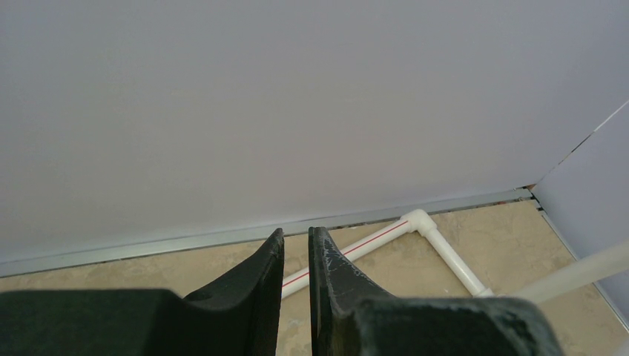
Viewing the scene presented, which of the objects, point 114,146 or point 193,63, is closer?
point 193,63

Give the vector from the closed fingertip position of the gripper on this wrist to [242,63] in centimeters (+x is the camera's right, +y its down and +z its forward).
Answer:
(-6.8, -14.1, 16.5)

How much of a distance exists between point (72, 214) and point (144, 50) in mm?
279

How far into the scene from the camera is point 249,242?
1.760 feet

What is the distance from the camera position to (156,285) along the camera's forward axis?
1.548ft

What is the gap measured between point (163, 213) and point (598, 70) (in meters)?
0.67

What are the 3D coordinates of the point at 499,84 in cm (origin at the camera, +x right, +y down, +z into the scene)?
(24.5, -13.1, 43.0)

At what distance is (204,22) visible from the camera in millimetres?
273

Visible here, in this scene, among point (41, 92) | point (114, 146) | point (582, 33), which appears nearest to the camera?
point (41, 92)

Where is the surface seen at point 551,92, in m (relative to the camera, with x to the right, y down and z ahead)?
(0.347, -0.133, 0.471)

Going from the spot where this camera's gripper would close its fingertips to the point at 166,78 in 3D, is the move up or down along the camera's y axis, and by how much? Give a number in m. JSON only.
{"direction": "up", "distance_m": 0.124}

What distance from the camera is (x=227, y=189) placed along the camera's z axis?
462 mm

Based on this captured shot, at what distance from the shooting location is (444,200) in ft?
2.14

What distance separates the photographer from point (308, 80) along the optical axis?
348 millimetres

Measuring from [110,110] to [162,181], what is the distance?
0.397ft

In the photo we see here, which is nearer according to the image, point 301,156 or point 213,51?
point 213,51

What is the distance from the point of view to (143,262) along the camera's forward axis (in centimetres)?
49.0

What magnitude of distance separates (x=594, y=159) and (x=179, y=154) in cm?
73.1

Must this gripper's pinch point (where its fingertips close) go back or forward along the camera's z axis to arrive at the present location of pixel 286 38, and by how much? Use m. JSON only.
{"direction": "forward", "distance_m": 0.155}

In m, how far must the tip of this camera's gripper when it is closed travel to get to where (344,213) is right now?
0.46

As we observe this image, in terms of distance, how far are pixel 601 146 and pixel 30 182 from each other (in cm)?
89.9

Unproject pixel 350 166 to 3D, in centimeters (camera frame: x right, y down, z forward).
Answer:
(4.8, -2.3, 49.1)

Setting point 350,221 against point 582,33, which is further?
point 350,221

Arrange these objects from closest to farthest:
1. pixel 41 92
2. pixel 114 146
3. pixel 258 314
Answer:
1. pixel 258 314
2. pixel 41 92
3. pixel 114 146

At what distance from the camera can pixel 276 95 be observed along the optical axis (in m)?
0.35

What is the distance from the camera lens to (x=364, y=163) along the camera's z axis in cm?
49.3

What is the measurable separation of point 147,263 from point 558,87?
67.5 cm
